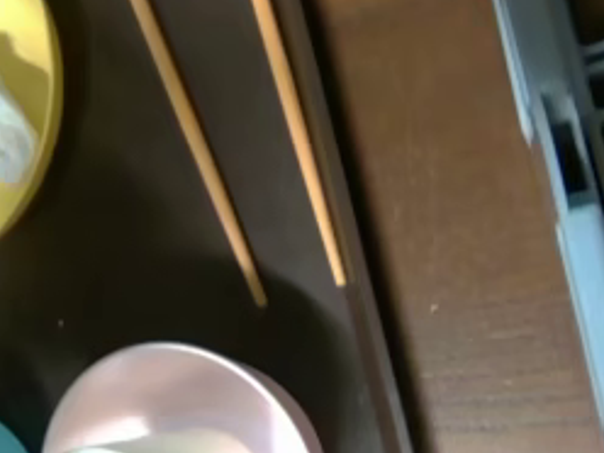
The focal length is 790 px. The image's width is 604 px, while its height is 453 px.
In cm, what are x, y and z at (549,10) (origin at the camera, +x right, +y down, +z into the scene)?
(5.9, -5.2, 20.5)

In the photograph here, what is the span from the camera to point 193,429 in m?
0.298

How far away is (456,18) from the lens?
310 millimetres

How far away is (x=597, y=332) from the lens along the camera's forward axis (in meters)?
0.197

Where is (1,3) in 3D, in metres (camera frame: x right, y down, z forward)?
(-0.146, -0.108, 0.372)

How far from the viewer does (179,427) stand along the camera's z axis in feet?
1.025

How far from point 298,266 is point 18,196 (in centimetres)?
13.4

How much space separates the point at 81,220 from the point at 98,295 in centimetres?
3.6

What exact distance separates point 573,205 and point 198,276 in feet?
0.578

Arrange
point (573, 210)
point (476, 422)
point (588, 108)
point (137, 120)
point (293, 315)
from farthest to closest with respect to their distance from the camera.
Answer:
point (137, 120), point (293, 315), point (476, 422), point (588, 108), point (573, 210)

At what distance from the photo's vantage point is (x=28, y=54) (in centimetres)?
36.8

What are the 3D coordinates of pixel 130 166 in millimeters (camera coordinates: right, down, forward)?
(-78, -27, 351)

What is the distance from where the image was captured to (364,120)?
320 millimetres

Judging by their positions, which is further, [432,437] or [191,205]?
[191,205]

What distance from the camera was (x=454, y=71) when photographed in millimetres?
309

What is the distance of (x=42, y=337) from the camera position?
36.4 cm

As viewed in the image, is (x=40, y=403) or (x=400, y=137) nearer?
(x=400, y=137)

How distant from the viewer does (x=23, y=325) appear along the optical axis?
368 millimetres

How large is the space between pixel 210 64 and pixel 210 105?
0.058 ft

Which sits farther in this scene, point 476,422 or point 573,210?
point 476,422

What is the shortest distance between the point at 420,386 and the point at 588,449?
0.061 meters

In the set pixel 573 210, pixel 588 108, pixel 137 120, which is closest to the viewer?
pixel 573 210

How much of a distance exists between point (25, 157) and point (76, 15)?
7.1 centimetres
